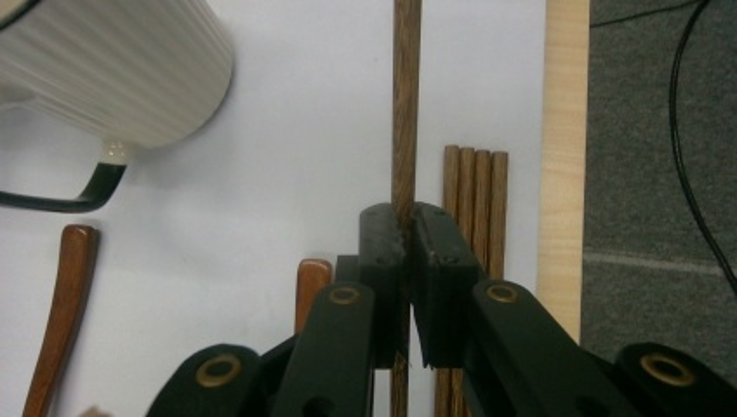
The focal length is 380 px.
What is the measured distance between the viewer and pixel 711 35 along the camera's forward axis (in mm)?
878

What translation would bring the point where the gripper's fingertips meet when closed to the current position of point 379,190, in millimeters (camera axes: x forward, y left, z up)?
(70, 3, 16)

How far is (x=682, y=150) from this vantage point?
845 mm

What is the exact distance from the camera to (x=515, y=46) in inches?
7.38

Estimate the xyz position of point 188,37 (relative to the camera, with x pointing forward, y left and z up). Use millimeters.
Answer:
(152, 73, 70)

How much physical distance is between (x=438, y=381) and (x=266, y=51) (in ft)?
0.600

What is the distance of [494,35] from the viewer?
18.9cm

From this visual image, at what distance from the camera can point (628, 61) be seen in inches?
34.41

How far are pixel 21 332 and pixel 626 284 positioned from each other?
94.7cm

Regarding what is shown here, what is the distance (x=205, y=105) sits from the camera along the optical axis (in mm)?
180

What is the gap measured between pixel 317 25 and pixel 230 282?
139 mm

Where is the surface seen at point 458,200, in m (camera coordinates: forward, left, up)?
(0.175, -0.041, 0.004)

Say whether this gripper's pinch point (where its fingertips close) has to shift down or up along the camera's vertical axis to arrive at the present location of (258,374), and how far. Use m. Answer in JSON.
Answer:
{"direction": "down", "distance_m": 0.018}

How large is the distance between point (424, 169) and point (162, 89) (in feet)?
0.388

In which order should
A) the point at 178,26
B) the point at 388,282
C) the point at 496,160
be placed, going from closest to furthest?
the point at 388,282, the point at 178,26, the point at 496,160

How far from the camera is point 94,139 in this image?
0.198m

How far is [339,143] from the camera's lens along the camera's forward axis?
0.615 ft

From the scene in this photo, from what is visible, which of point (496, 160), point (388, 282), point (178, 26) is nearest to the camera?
point (388, 282)

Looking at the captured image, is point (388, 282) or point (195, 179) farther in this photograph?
point (195, 179)

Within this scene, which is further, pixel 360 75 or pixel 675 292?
pixel 675 292

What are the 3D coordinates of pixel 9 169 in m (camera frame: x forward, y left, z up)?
(0.199, 0.191, 0.021)

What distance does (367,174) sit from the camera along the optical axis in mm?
184

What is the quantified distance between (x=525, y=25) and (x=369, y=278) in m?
0.174

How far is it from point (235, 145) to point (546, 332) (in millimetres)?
171

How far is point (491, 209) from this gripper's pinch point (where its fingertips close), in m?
0.076

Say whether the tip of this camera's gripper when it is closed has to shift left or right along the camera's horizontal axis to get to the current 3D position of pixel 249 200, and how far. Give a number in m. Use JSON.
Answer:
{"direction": "left", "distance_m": 0.068}

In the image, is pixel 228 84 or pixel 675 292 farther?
pixel 675 292
